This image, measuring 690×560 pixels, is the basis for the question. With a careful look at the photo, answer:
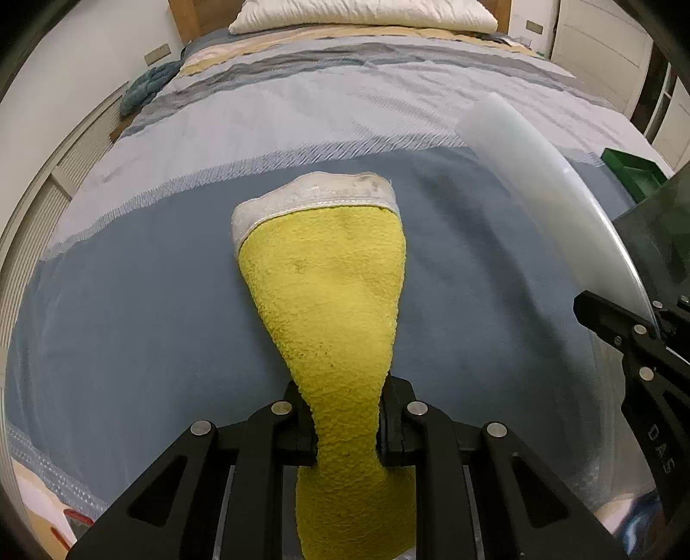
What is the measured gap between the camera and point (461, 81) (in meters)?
0.334

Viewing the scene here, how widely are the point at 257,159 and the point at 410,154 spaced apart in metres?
0.161

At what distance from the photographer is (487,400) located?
5.43 inches

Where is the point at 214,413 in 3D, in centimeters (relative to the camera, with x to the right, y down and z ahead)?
(-8.5, 8.0, 14.6)

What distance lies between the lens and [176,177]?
0.265m

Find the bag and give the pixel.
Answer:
[539, 190]

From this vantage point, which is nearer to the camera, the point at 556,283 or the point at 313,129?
the point at 556,283

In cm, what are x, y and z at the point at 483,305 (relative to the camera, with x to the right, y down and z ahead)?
(9.2, 1.0, 16.4)

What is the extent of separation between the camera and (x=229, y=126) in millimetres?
308

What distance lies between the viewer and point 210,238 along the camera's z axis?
20.9cm

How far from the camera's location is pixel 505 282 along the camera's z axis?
0.169m

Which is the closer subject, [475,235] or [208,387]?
[208,387]

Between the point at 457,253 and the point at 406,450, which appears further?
the point at 457,253

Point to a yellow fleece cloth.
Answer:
[331, 280]

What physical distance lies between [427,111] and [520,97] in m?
0.250

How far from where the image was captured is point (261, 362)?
160 millimetres

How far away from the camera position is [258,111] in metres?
0.318

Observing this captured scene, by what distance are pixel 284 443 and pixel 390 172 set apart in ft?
0.738

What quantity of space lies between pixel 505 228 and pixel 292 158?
21.2 cm
